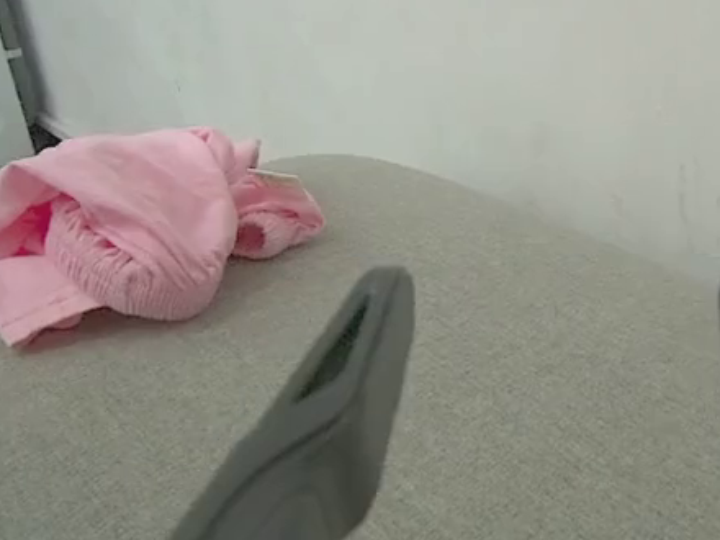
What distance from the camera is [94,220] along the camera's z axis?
0.404m

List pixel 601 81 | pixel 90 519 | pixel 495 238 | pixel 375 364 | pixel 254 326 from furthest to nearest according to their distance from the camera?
pixel 601 81 → pixel 495 238 → pixel 254 326 → pixel 90 519 → pixel 375 364

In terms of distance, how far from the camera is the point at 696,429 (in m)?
0.295

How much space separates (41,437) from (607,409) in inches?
8.38

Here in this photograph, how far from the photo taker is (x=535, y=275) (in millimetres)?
423

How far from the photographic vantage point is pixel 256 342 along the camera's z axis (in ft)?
1.259

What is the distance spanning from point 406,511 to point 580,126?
404 millimetres

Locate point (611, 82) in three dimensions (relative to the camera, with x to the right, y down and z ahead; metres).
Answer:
(0.178, -0.135, 0.560)

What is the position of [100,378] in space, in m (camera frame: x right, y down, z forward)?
(-0.104, 0.044, 0.375)

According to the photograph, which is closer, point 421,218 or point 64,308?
point 64,308

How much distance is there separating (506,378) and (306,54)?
636 mm

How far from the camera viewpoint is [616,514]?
26.3 cm

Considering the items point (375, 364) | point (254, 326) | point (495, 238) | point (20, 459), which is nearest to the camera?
point (375, 364)

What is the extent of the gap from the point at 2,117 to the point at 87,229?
135.9 centimetres

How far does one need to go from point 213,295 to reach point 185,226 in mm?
37

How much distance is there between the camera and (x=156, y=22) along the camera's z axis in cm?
118.1

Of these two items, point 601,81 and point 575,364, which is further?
point 601,81

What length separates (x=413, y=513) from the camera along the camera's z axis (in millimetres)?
277

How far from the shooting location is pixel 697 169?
0.525 m

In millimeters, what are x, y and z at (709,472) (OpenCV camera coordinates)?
(121, 73, 274)

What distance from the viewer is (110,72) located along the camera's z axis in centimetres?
141.2

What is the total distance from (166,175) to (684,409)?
10.67 inches

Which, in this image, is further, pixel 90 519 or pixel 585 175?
pixel 585 175
